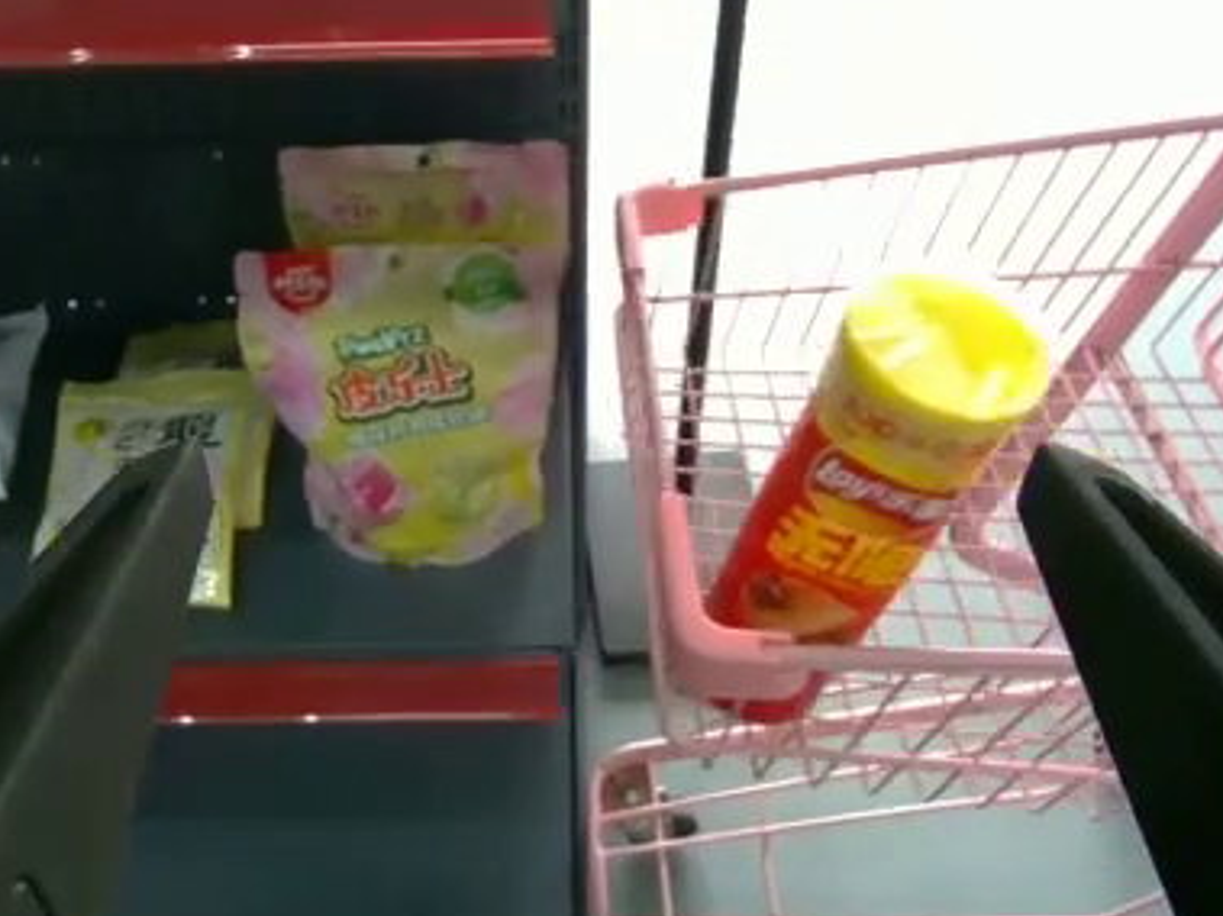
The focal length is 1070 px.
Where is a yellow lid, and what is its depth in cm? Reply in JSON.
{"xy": [943, 353], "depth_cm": 32.9}
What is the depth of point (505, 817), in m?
0.946
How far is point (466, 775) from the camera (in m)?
0.973
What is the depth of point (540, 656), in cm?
61.8
